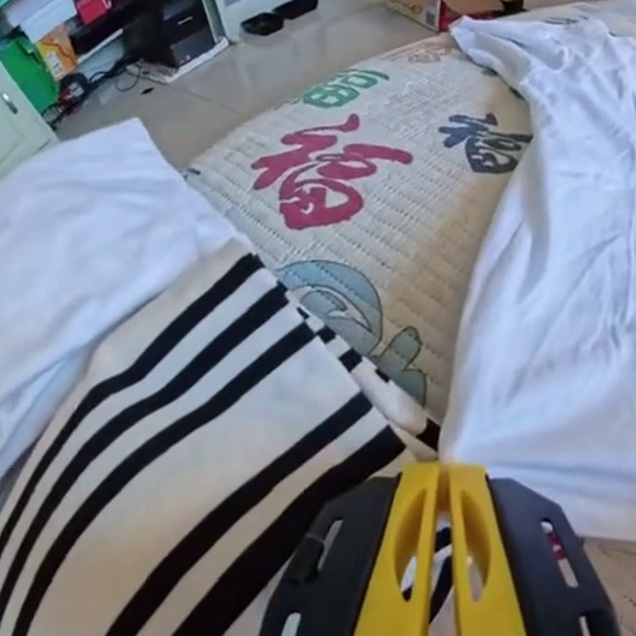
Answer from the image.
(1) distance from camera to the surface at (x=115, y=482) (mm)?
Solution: 124 millimetres.
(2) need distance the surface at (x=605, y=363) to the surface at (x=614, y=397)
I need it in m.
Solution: 0.020 metres.
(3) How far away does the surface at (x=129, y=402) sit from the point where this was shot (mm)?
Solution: 144 millimetres.
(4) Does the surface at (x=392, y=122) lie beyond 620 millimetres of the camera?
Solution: No.
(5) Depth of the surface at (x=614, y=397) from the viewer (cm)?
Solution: 16.6 centimetres.
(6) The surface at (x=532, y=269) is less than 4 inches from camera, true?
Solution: No.
